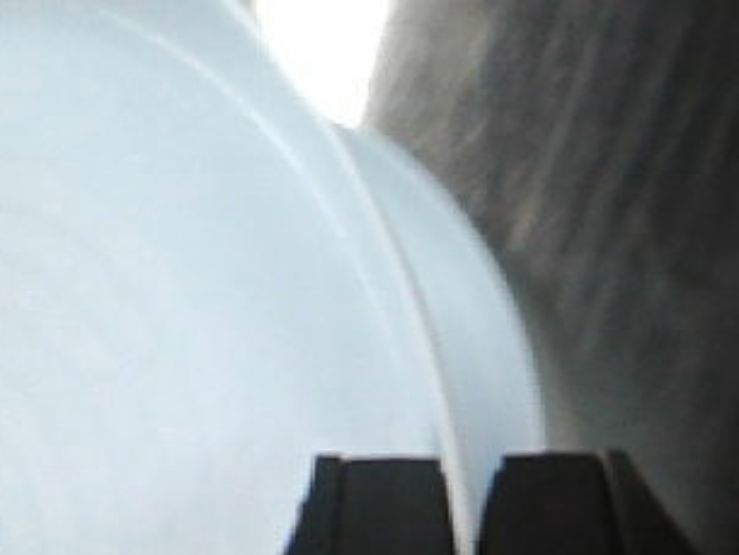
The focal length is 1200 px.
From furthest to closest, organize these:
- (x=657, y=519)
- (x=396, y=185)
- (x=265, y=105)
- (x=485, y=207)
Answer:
(x=485, y=207)
(x=396, y=185)
(x=265, y=105)
(x=657, y=519)

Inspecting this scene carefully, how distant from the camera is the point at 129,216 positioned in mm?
160

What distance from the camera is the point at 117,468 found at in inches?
6.30

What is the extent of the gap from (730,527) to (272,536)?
0.402ft

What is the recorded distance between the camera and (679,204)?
10.21 inches

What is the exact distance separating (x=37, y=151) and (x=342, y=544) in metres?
0.087

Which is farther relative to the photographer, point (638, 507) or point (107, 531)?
point (107, 531)

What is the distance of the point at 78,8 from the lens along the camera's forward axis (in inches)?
6.27

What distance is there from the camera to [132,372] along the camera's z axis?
0.526ft

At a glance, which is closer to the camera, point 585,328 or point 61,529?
point 61,529

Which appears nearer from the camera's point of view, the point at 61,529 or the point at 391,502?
the point at 391,502

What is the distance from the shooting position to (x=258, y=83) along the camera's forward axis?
149mm

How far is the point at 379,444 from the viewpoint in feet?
0.473

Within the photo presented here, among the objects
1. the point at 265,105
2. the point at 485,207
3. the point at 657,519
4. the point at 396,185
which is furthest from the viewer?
the point at 485,207

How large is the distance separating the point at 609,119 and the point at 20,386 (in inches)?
6.06

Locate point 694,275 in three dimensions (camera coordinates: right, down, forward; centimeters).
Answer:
(6.9, 0.0, 25.4)

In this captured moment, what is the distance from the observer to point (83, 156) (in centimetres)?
16.3

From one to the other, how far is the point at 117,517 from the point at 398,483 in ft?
0.207

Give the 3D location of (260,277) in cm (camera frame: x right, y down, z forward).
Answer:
(-1.4, 0.0, 15.3)

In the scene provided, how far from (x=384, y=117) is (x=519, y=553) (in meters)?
0.213

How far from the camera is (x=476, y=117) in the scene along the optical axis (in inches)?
11.37

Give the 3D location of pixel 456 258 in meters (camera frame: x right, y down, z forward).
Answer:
(0.017, -0.004, 0.234)
